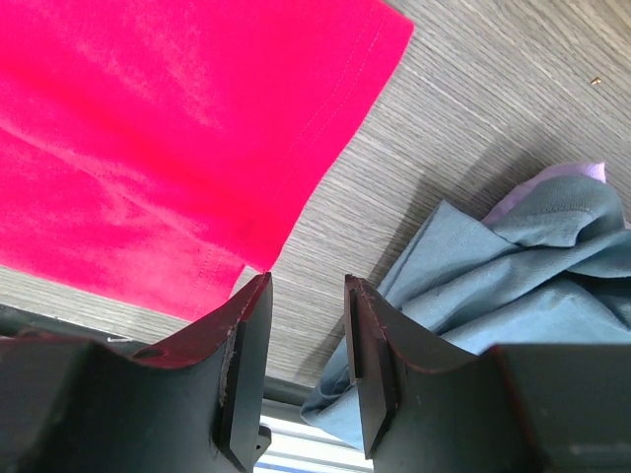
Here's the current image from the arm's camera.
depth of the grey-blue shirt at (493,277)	20.4 cm
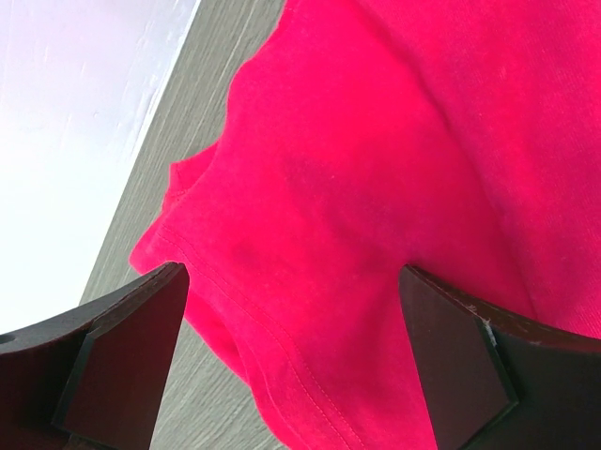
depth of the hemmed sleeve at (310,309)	17.1 cm
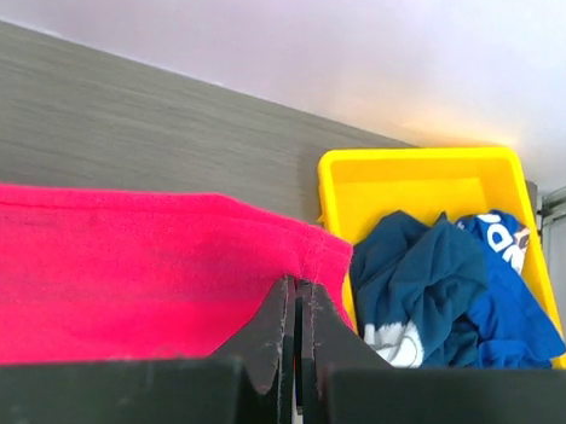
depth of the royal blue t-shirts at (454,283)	45.1 cm
